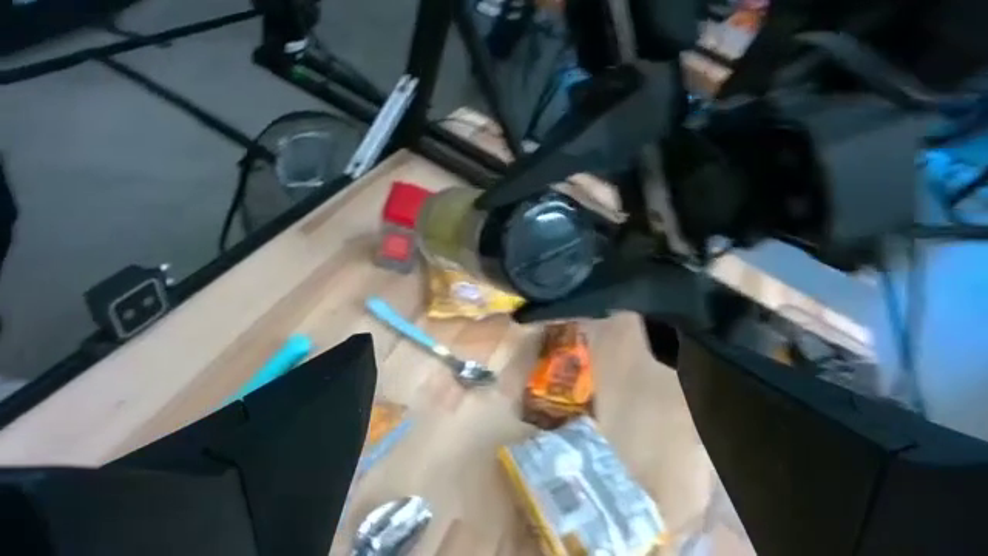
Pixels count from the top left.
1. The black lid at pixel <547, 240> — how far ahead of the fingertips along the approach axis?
approx. 9.0 centimeters
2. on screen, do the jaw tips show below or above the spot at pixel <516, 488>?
above
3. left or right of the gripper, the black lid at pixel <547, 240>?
right
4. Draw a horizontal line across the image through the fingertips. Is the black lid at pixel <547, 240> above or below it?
above
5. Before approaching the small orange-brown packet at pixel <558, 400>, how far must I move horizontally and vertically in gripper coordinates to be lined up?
right: 5.7 centimeters, then down: 24.7 centimeters
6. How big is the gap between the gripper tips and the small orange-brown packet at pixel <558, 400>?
approx. 42.7 centimeters
